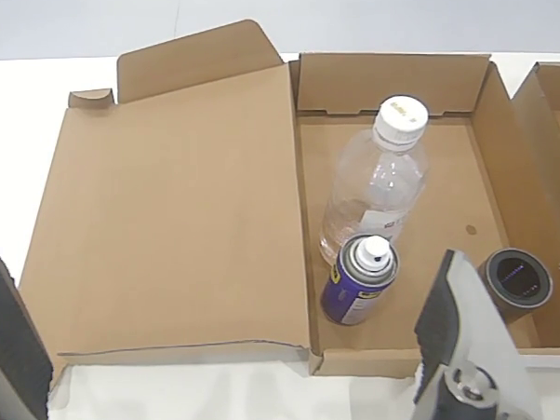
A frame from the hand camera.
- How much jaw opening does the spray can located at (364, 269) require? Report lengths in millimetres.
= 40
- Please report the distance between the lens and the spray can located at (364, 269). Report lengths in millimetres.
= 312
